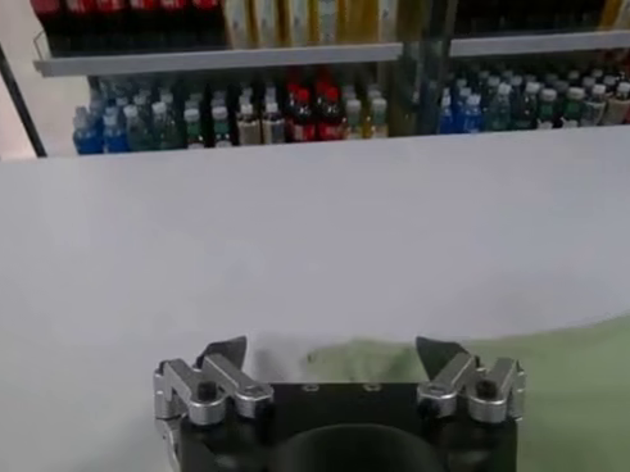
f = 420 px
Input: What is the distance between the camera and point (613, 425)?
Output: 195 mm.
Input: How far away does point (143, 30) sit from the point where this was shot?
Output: 998 mm.
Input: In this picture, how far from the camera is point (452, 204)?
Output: 344 mm.
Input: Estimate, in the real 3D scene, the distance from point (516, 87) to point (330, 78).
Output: 521 mm.
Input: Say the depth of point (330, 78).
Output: 1211 mm.
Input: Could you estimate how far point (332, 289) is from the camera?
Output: 270 mm.
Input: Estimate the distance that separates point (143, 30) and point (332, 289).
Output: 990 mm.
